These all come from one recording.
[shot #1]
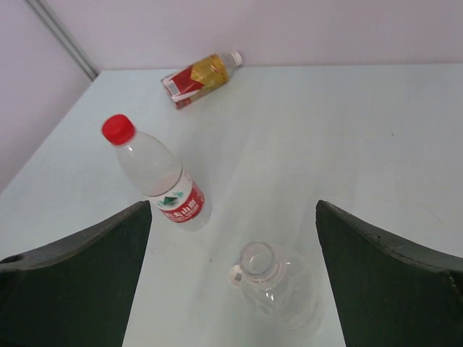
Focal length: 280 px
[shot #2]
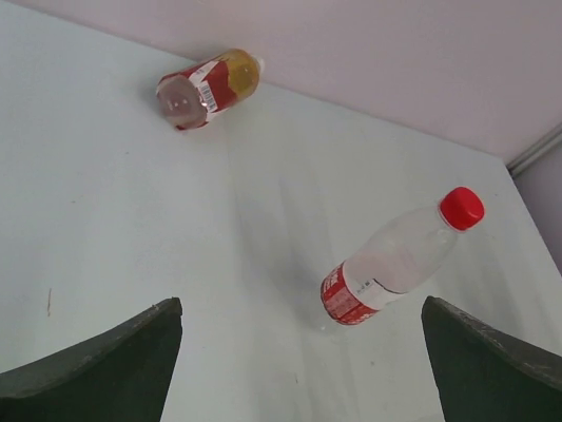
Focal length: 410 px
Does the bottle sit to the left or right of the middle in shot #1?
Left
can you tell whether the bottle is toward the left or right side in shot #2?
Right
